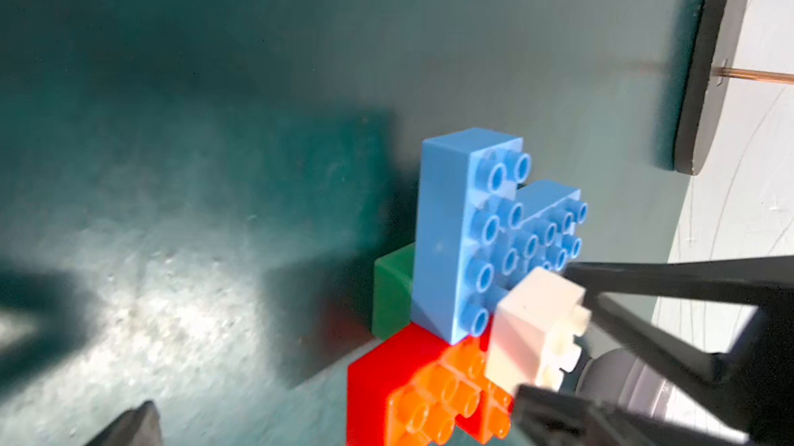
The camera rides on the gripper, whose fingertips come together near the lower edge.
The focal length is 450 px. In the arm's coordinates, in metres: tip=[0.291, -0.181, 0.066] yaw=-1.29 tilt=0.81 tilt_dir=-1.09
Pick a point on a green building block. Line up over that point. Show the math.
Green building block: pixel (393, 268)
Spot straight below the gripper: (236, 326)
Offset right in the image ≈ 0.057 m
Offset up in the image ≈ -0.001 m
Image right, in the arm's axes = (cos(yaw), sin(yaw)) = (cos(-1.29), sin(-1.29)) = (0.277, -0.961)
Image up, in the arm's axes = (-sin(yaw), cos(yaw)) = (0.961, 0.277)
Move = offset right · image right + offset up · image up = 0.057 · (0.277, -0.961) + (-0.001) · (0.961, 0.277) = (0.015, -0.055) m
Goal = tip + move = (0.291, -0.181) + (0.015, -0.055) = (0.306, -0.236) m
Length of the move = √(0.015² + (-0.055)²) = 0.057 m
Already lined up (within 0.02 m)? 0.057 ≥ 0.02, so no
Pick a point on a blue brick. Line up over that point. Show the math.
Blue brick: pixel (474, 167)
Spot straight below the gripper: (236, 326)
Offset right in the image ≈ 0.058 m
Offset up in the image ≈ 0.040 m
Image right, in the arm's axes = (cos(yaw), sin(yaw)) = (cos(-1.29), sin(-1.29)) = (0.277, -0.961)
Image up, in the arm's axes = (-sin(yaw), cos(yaw)) = (0.961, 0.277)
Move = offset right · image right + offset up · image up = 0.058 · (0.277, -0.961) + 0.040 · (0.961, 0.277) = (0.055, -0.045) m
Goal = tip + move = (0.291, -0.181) + (0.055, -0.045) = (0.346, -0.226) m
Length of the move = √(0.055² + (-0.045)²) = 0.071 m
Already lined up (within 0.02 m)? 0.071 ≥ 0.02, so no
